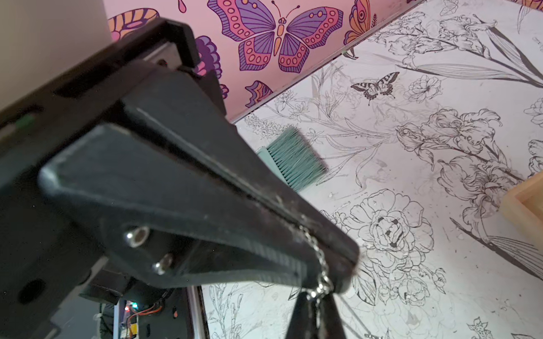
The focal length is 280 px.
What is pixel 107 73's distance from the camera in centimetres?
10.5

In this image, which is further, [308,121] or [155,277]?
[308,121]

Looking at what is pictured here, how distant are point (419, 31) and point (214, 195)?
606mm

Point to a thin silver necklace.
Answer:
[323,286]

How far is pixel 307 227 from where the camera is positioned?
0.264 ft

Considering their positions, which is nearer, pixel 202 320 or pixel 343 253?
pixel 343 253

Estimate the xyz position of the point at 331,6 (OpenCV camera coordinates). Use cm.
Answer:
(13.3, -33.8, 59.7)

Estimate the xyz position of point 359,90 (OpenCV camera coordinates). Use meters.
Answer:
(0.167, -0.139, 0.509)

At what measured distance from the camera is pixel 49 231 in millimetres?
84

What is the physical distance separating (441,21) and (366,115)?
0.26 metres

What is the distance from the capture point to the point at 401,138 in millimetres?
418

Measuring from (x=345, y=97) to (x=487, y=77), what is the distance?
0.23 meters

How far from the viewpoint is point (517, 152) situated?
328 mm

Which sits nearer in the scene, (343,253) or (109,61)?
(343,253)

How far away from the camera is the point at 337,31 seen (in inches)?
25.13

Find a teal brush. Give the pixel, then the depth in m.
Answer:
(294,158), 0.476 m

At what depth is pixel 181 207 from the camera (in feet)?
0.25

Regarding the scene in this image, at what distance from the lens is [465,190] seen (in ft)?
1.10

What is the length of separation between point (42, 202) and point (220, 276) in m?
0.05
